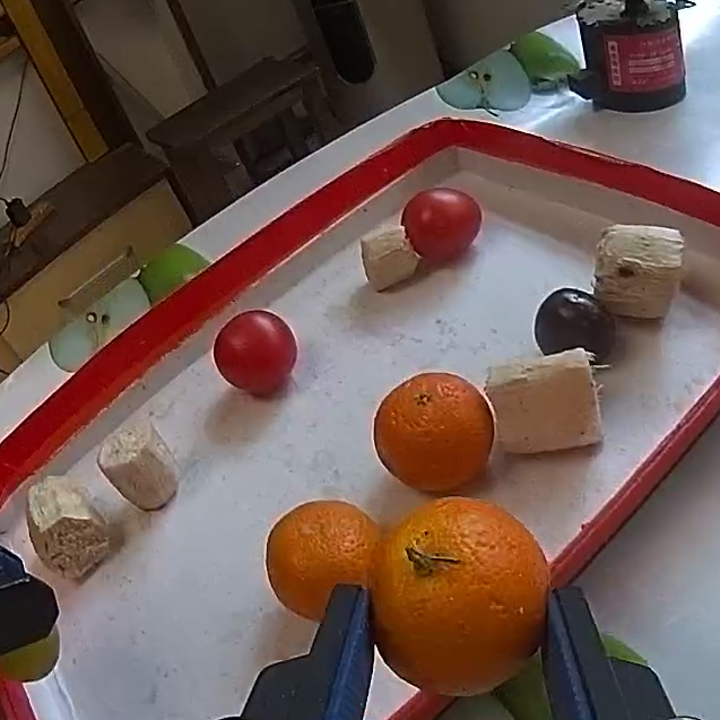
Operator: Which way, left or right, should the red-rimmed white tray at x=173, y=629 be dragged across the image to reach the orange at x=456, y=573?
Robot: right
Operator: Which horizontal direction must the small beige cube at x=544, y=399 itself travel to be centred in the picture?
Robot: left
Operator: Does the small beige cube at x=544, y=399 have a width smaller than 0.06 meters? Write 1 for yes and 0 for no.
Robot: 1
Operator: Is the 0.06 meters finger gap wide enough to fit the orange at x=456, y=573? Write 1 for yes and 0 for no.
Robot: 1
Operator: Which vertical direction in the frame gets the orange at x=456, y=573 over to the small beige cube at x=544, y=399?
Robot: up
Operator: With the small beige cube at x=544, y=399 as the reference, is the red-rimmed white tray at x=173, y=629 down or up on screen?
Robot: down
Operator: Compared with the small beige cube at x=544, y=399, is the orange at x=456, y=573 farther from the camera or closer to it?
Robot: closer
